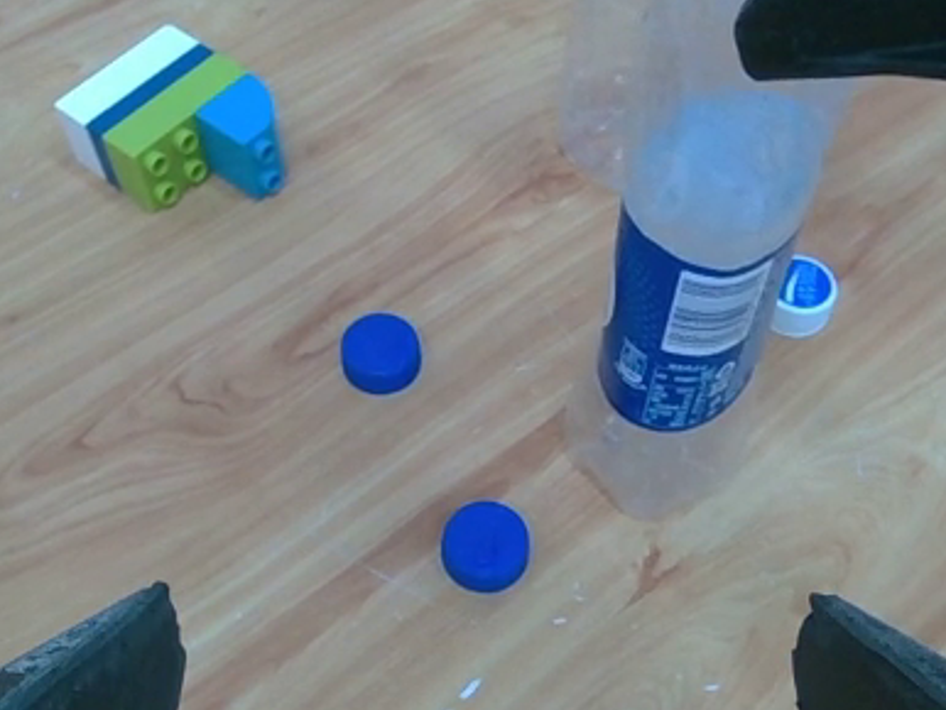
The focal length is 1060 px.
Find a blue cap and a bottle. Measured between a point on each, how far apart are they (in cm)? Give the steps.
Blue cap: pixel (484, 544), depth ≈ 35.6 cm
Bottle: pixel (729, 133), depth ≈ 23.4 cm
Offset across the image ≈ 11.2 cm
Depth offset = 35.6 - 23.4 = 12.2 cm
Total distance = sqrt(offset across the image^2 + depth offset^2) = sqrt(11.2^2 + 12.2^2) = 16.6 cm
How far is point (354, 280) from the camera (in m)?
0.43
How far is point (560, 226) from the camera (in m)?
0.44
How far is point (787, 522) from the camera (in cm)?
37.9
